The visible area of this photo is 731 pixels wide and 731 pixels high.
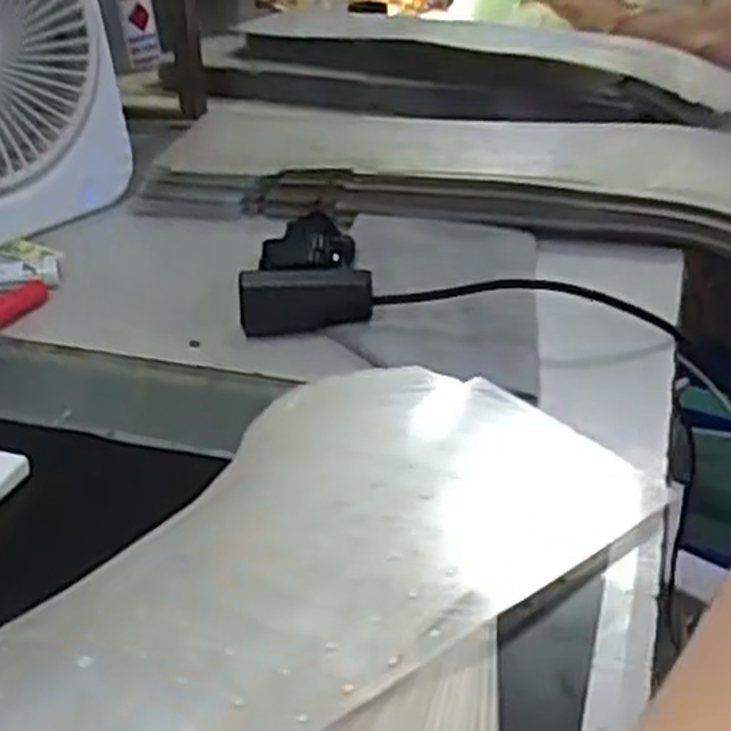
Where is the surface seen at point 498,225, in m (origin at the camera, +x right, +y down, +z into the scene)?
(0.082, -0.086, 0.614)

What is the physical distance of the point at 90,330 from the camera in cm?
53.4

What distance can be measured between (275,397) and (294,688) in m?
0.188

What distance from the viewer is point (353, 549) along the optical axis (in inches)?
14.41

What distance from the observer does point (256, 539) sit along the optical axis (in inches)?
14.37

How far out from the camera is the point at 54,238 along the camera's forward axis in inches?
24.55

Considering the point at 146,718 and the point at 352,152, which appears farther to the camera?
the point at 352,152

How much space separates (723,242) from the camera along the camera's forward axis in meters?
0.601

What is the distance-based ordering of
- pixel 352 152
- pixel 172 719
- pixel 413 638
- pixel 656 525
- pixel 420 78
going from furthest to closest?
pixel 420 78, pixel 352 152, pixel 656 525, pixel 413 638, pixel 172 719

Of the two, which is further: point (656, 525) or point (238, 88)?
point (238, 88)

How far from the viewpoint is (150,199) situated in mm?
660

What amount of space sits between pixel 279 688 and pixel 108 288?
348 millimetres

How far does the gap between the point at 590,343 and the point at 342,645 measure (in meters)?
0.244

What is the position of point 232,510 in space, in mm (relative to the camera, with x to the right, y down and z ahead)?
(-53, 57, 379)

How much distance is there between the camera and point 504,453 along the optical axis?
424 millimetres

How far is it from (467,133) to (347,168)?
111 millimetres

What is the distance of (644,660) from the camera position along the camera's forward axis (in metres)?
0.331

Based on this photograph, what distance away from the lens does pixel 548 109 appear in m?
0.744

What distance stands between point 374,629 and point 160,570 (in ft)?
0.270

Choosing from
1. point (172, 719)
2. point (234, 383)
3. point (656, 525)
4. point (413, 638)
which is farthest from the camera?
point (234, 383)

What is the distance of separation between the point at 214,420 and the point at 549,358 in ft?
0.561

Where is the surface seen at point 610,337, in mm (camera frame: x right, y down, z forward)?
(126, -14, 511)

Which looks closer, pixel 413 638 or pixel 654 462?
pixel 413 638
